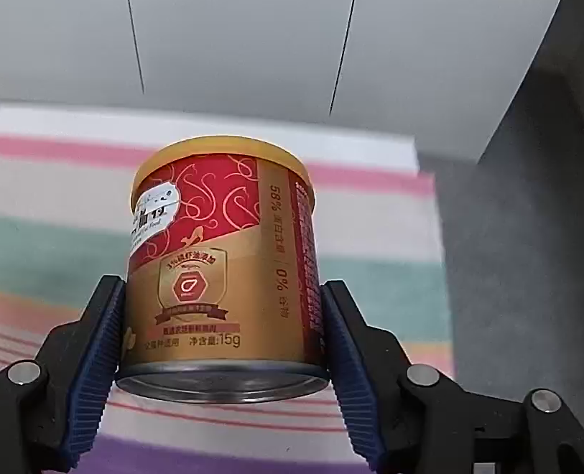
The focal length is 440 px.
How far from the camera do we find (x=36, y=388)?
0.068 m

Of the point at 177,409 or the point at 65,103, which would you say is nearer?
the point at 177,409

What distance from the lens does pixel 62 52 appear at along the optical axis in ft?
2.965

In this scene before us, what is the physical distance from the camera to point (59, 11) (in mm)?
798

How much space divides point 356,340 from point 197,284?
0.037 meters

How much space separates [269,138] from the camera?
1.627 feet

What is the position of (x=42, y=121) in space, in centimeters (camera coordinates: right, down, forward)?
(-30.7, -13.9, 47.3)

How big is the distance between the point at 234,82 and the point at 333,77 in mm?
230

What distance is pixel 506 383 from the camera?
84.0 centimetres

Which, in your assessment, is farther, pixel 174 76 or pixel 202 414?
pixel 174 76

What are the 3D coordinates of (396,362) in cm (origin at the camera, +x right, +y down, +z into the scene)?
(2.2, 2.6, 8.8)

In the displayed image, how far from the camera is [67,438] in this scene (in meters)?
0.063

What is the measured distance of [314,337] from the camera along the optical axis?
0.104m

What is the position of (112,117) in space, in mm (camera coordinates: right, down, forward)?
(-214, -142, 487)

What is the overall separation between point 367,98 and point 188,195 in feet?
3.130

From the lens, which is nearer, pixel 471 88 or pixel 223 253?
pixel 223 253

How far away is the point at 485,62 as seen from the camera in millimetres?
859

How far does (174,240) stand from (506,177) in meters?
1.210

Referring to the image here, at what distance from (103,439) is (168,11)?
81.2cm

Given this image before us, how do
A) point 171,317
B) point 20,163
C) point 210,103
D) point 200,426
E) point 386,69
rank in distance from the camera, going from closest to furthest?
point 171,317
point 200,426
point 20,163
point 386,69
point 210,103

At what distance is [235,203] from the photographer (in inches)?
4.17

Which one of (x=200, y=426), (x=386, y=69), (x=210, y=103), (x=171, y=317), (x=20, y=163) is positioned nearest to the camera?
(x=171, y=317)

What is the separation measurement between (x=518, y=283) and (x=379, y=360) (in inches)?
40.49
